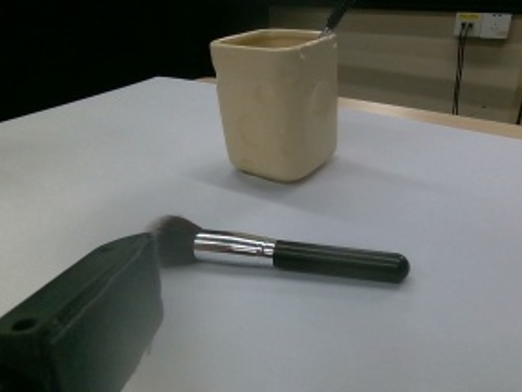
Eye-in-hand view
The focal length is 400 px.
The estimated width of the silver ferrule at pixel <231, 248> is 0.019 m.
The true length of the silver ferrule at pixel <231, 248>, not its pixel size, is 0.049 m.
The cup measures 0.095 m across.
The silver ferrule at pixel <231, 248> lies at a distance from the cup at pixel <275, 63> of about 0.135 m.
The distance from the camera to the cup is 0.281 m.
